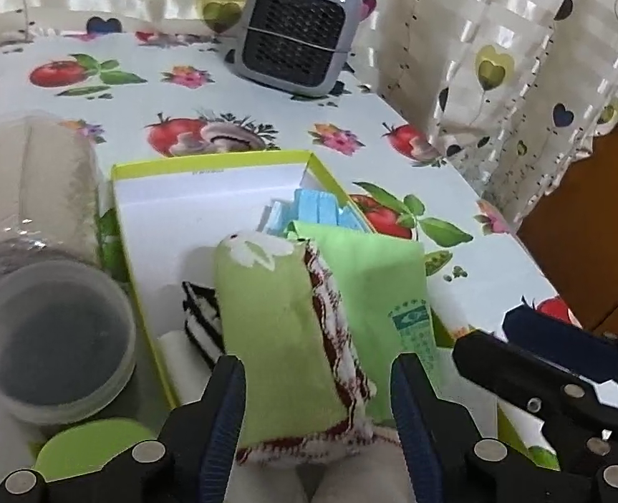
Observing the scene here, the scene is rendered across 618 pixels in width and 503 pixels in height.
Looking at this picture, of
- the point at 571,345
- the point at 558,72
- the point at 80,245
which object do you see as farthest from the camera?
the point at 558,72

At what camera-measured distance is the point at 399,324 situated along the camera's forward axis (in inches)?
8.63

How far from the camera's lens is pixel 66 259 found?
0.175m

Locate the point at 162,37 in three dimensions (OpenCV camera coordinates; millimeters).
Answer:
(-188, -273, 495)

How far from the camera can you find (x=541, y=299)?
33.6 centimetres

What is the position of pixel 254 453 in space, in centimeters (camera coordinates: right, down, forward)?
(-1.9, 7.0, 14.0)

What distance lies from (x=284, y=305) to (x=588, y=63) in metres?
0.820

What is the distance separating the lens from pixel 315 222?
26.8 cm

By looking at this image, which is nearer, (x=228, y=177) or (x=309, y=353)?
(x=309, y=353)

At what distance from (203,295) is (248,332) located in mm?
38

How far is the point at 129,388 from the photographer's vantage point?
7.01 inches

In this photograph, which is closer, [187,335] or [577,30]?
[187,335]

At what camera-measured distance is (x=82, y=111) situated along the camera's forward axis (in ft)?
1.128

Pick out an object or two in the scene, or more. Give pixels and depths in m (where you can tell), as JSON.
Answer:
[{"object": "clear lidded tub", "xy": [55, 347]}, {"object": "printed logo", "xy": [412, 322], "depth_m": 0.217}, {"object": "grey heater", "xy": [298, 35], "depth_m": 0.416}, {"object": "lime-edged open box", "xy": [202, 168], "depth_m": 0.293}]

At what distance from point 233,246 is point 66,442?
0.117 metres

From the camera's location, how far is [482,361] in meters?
0.142

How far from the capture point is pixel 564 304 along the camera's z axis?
334 millimetres

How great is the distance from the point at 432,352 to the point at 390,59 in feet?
1.775
